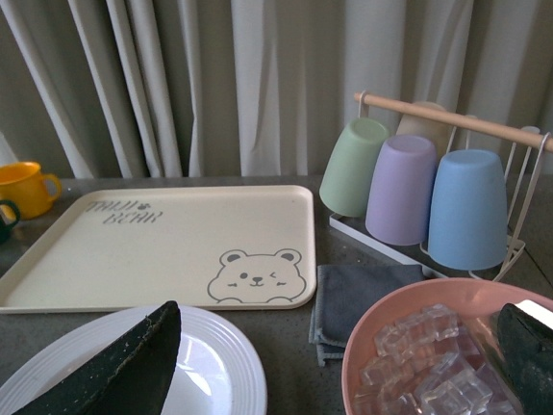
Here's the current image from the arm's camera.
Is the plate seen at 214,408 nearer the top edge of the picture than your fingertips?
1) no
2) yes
1)
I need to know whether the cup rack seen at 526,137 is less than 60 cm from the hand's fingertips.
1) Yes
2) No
1)
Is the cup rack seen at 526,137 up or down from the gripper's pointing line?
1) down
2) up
1)
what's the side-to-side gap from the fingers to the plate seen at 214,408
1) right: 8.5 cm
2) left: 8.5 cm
2)
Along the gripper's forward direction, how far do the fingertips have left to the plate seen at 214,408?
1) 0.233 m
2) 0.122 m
2)
